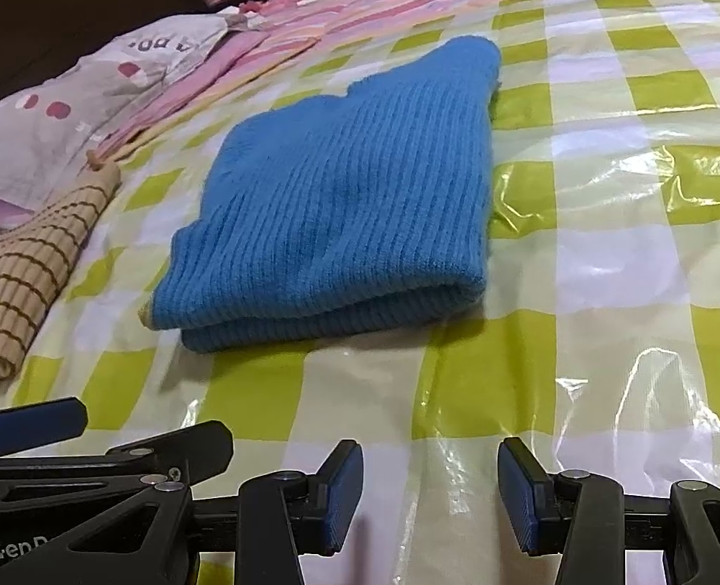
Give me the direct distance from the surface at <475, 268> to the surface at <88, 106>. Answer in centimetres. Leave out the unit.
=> 70
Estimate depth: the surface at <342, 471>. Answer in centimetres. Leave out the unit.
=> 11
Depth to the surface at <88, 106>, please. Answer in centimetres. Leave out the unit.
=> 68
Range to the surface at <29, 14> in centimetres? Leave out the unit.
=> 92
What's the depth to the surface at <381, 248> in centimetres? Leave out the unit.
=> 22
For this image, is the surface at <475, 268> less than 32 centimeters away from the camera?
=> yes
